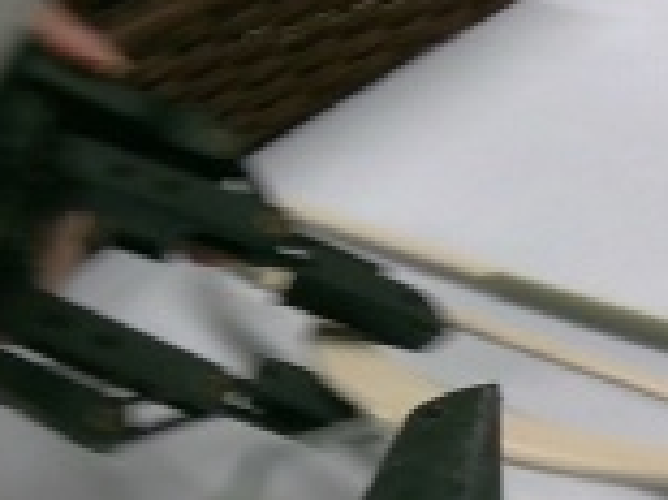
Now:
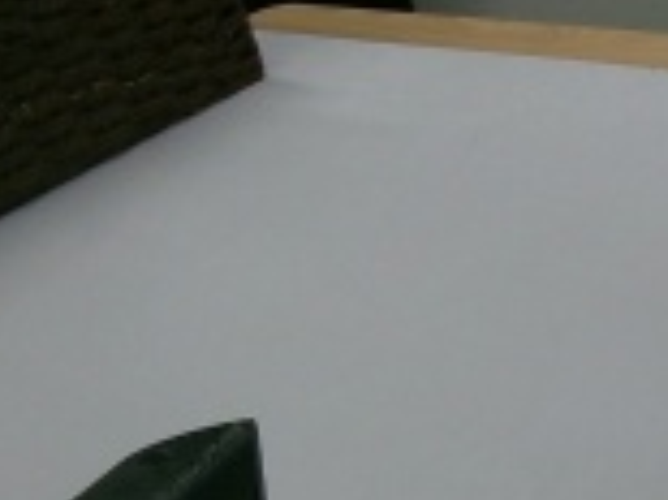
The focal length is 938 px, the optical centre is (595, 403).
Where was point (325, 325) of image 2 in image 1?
[644, 306]
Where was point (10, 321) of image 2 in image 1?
hidden
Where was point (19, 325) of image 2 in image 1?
hidden
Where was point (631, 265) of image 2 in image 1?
out of view
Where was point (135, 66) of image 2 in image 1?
out of view
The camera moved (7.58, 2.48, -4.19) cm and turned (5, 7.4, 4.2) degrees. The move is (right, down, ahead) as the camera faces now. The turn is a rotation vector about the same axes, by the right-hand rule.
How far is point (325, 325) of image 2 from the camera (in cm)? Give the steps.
Match in image 1: (644, 306)
Lens distortion: small
With the camera's turn undone = (644, 306) rotated by (-5, -7.4, -4.2) degrees = (519, 389)
Disparity in x = 519 - 325 = 194 px
Pixels from centre = 519 - 595 = -76 px
Depth = (focal length · move right - pixels from centre · move ahead) / disparity = (938 · 7.58 - (-76) · (-4.19)) / 194 = (7110.04 - 318.44) / 194 = 6791.6 / 194 = 35.0 cm
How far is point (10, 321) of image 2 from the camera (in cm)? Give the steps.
Match in image 1: hidden, so can't triangulate
Depth ≈ 38.2 cm
